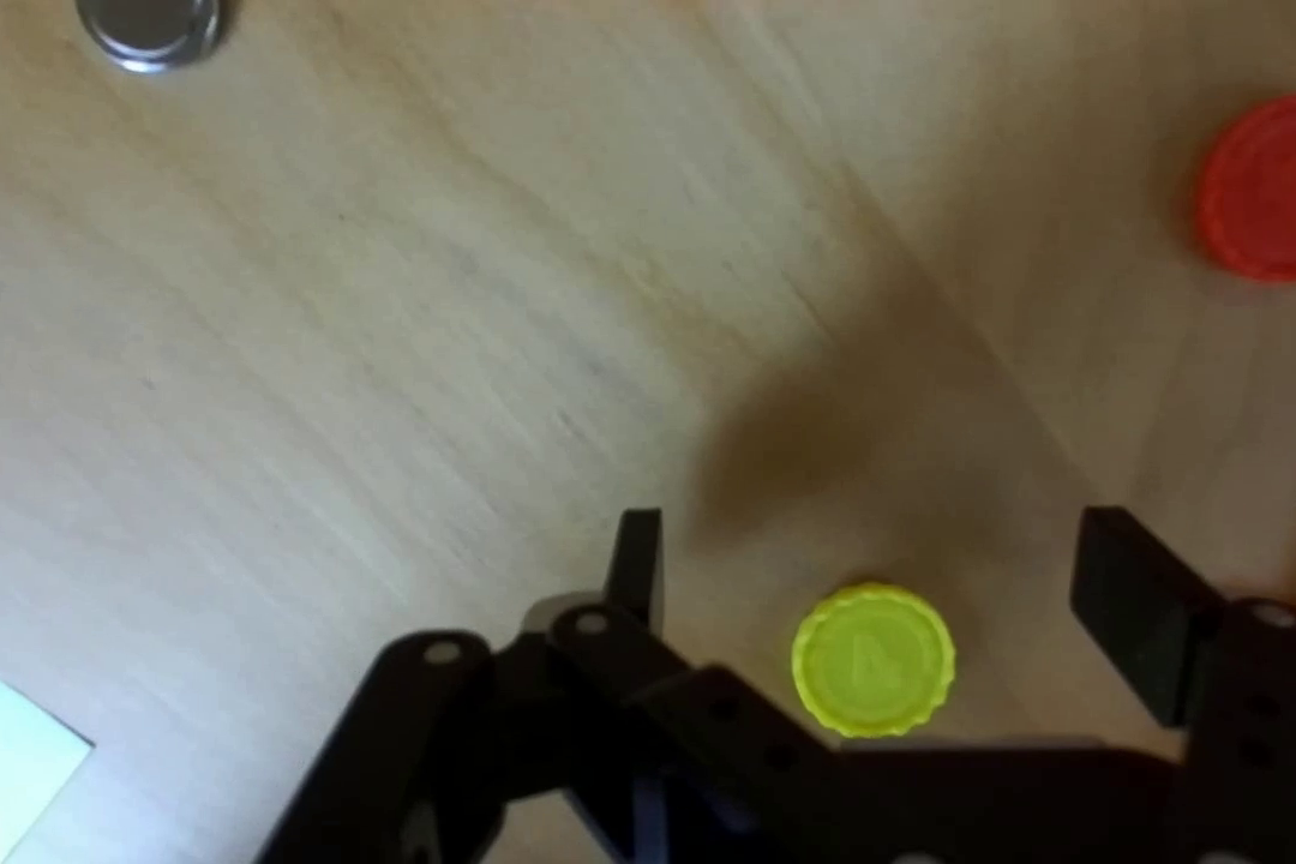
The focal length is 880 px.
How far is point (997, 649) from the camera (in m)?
0.180
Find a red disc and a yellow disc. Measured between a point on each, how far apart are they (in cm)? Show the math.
Red disc: at (1294, 189), depth ≈ 15.6 cm
Yellow disc: at (874, 661), depth ≈ 17.4 cm
Difference across the image ≈ 11.4 cm
Depth difference = 17.4 - 15.6 = 1.8 cm
Total distance = √(difference across the image² + depth difference²) = √(11.4² + 1.8²) = 11.5 cm
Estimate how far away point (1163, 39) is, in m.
0.155
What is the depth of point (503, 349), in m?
0.164
